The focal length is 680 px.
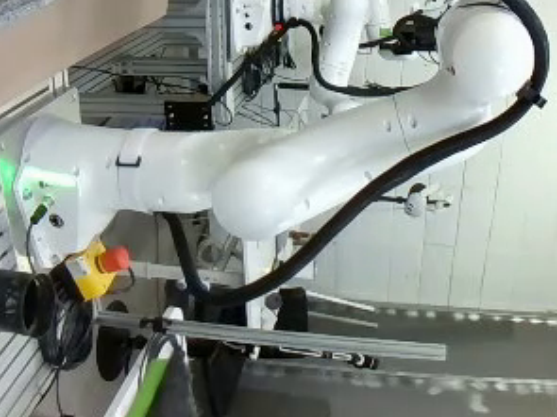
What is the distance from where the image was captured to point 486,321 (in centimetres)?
399.7

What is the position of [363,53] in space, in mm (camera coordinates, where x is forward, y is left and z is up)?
(2221, -278, 513)

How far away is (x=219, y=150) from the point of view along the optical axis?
88.6 cm

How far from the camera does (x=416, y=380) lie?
11.607 feet

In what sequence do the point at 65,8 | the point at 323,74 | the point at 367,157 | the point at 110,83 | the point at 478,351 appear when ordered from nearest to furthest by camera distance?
the point at 65,8 → the point at 367,157 → the point at 323,74 → the point at 110,83 → the point at 478,351

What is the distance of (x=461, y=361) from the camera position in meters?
3.718

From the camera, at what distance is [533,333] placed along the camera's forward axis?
153.05 inches

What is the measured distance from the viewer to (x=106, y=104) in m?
2.096

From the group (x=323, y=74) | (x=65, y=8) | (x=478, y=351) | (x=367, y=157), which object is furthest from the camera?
(x=478, y=351)

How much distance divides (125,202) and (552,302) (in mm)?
3550

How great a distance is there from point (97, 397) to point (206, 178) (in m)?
0.502

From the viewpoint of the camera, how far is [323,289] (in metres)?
4.191

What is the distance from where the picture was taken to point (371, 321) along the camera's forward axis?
3.912m

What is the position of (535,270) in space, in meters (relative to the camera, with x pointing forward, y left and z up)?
(3.818, -1.500, -0.372)

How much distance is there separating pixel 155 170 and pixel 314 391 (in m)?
2.835

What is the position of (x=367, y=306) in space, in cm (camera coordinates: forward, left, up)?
(410.0, -53.3, -59.6)

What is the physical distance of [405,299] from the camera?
410.7 centimetres

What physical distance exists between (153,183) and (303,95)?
1.677m

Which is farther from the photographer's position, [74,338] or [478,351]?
[478,351]

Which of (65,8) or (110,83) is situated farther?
(110,83)

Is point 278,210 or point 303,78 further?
point 303,78

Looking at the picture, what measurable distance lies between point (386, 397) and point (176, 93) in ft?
6.874

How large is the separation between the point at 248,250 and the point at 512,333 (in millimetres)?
2366
